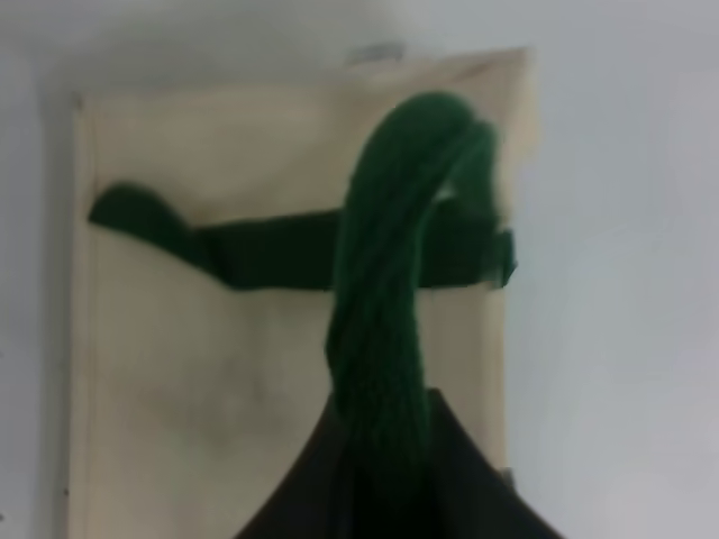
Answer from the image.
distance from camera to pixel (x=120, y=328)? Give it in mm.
I'd say 367 millimeters.
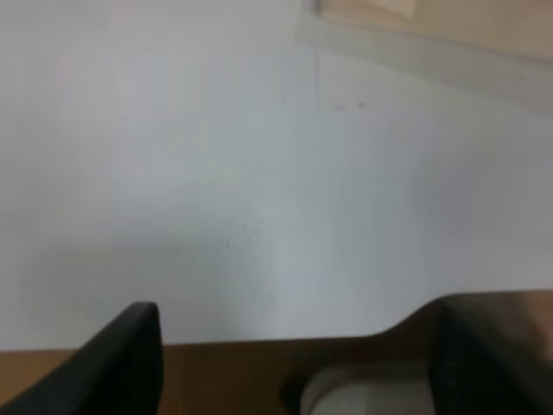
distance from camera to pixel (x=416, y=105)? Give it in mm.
I'd say 333 millimeters.
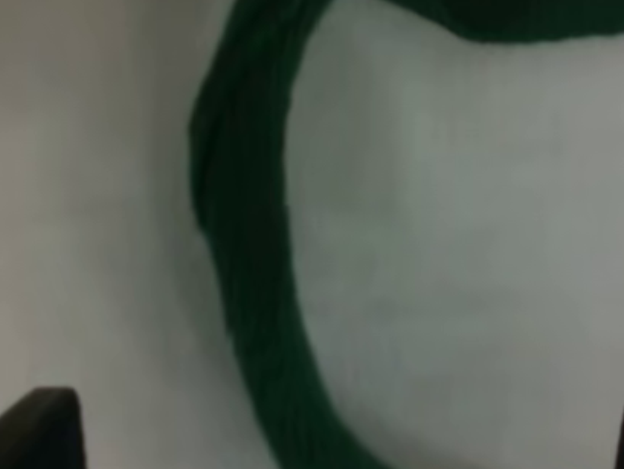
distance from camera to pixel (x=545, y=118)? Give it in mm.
I'd say 170 millimeters.
